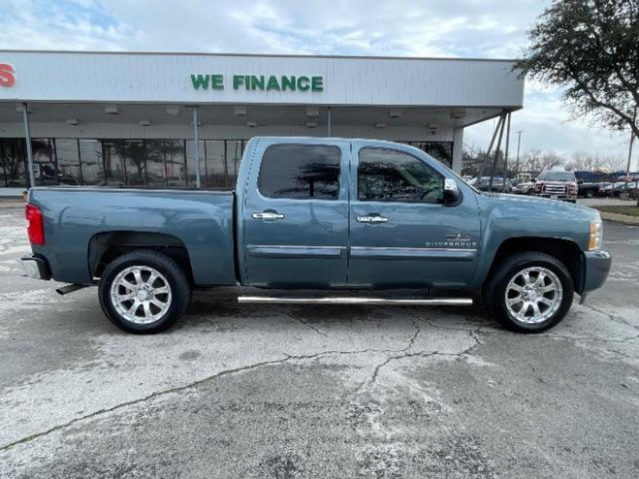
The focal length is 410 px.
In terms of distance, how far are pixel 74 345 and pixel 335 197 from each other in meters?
2.89

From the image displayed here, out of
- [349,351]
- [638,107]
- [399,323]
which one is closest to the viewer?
[349,351]

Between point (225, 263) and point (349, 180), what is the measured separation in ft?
4.89

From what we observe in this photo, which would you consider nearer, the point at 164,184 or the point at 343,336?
the point at 343,336

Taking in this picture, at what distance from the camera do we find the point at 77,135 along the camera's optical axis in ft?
74.5

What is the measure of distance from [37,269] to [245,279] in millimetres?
2027

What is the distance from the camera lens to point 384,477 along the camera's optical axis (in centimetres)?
226

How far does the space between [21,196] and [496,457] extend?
28987mm

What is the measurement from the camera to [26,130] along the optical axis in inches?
606

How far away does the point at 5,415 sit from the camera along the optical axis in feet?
9.02

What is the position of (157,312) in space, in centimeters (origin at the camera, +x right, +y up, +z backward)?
(-169, -76, -425)

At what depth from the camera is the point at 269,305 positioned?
512cm

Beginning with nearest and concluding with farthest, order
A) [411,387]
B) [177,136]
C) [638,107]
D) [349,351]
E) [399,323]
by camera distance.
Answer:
[411,387]
[349,351]
[399,323]
[638,107]
[177,136]

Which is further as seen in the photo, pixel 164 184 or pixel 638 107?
pixel 164 184

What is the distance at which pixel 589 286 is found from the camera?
4.25 metres

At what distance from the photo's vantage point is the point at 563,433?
8.79 ft

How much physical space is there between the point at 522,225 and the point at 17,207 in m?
21.8

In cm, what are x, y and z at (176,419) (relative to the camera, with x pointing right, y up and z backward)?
(-97, -122, -276)

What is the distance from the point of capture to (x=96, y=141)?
22.8 meters

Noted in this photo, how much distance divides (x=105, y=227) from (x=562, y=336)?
4793 mm

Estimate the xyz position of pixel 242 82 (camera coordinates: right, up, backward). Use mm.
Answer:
(-2791, 5687, -14820)

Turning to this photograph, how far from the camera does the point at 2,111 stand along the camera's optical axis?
18.9 metres
